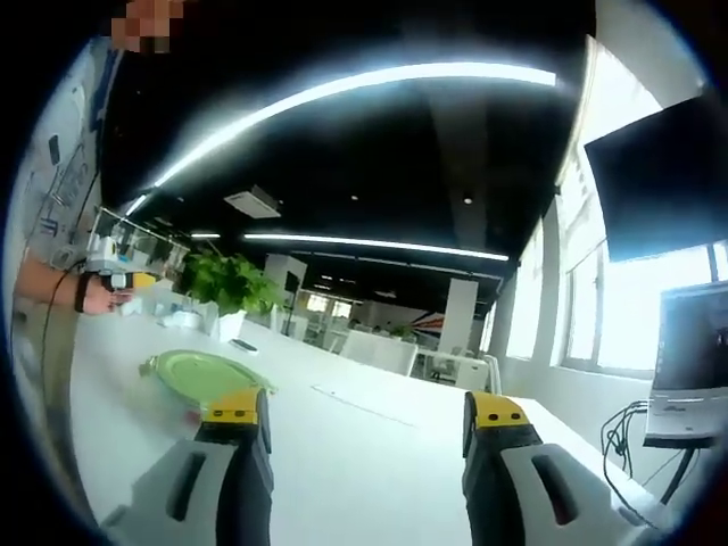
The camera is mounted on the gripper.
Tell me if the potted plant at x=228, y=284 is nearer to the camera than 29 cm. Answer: No.
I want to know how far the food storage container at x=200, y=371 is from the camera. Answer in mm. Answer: Approximately 252 mm.
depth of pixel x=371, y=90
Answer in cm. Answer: Approximately 163.1 cm.
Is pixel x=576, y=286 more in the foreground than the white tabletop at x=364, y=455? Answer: No.
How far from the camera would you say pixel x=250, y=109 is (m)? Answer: Approximately 1.948 m.
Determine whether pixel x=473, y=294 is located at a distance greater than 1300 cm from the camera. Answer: No.
